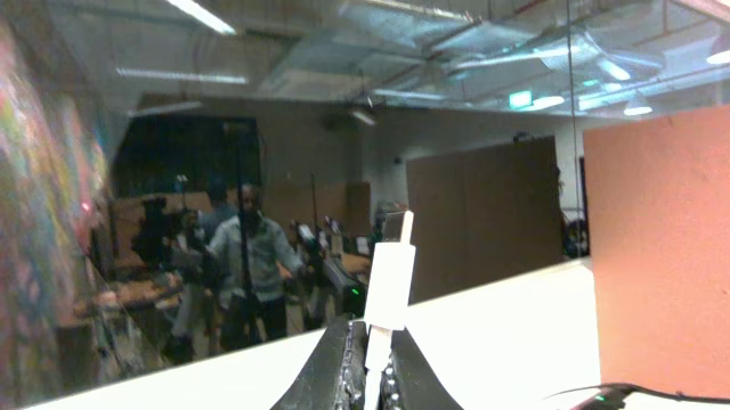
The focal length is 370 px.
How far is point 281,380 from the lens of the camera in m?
0.620

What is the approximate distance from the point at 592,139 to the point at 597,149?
31 millimetres

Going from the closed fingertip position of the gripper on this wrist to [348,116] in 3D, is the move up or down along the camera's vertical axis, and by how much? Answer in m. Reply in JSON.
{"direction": "up", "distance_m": 0.251}

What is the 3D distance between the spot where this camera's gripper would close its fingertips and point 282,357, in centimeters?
59.1

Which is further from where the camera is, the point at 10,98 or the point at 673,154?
the point at 673,154

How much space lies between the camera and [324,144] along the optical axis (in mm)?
862

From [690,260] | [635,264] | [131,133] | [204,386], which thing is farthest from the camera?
[635,264]

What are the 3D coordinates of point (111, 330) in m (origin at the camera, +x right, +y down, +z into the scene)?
(-0.426, 0.208, 0.609)

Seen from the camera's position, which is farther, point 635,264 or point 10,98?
point 635,264

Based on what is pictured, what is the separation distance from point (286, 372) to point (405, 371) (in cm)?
63.0

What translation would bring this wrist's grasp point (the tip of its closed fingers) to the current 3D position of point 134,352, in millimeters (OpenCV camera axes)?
(-393, 214, 522)

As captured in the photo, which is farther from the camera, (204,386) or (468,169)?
(468,169)

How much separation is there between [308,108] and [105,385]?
2.120ft

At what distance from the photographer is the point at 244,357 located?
0.616m

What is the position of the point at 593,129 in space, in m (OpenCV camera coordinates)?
(0.625, -0.212, 1.018)

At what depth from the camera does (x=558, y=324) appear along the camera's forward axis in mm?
1000

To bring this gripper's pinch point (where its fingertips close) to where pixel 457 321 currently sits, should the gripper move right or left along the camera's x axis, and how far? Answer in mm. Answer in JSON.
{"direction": "right", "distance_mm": 200}

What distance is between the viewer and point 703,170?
2.726 ft

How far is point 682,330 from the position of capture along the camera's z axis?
35.34 inches

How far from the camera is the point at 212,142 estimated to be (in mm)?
748

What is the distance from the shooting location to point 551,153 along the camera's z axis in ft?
3.995

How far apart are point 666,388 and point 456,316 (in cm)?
62.4

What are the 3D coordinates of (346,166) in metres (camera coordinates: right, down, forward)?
(-0.051, -0.091, 0.876)

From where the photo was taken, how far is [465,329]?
32.64 inches

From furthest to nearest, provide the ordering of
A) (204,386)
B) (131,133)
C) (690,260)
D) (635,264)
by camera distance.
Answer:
(635,264) > (690,260) > (131,133) > (204,386)

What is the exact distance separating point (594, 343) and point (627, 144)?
1.927 feet

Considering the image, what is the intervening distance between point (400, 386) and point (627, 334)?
4.020ft
